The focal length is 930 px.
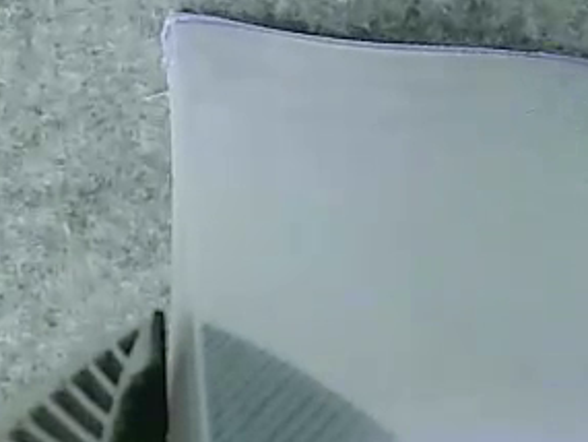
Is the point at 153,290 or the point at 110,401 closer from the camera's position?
the point at 110,401

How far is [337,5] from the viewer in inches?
10.72

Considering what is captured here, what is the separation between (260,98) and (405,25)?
0.076m

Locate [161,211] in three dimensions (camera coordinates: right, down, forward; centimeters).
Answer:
(-3.8, -0.3, 26.9)

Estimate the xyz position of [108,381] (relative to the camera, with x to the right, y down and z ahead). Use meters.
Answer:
(-0.024, 0.020, 0.119)

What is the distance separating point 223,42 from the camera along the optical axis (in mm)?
256

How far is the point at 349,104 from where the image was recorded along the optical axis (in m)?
0.218

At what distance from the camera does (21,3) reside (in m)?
0.265

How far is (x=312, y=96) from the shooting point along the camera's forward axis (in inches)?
8.64

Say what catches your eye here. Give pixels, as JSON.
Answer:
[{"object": "pouch", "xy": [473, 294]}]

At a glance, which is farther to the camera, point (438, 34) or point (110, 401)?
point (438, 34)

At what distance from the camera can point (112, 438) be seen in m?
0.105

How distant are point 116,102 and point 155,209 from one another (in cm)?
3.3

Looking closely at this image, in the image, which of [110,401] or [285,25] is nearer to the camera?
[110,401]

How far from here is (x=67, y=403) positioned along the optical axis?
0.111 meters

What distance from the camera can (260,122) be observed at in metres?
0.206

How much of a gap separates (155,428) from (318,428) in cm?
2.7
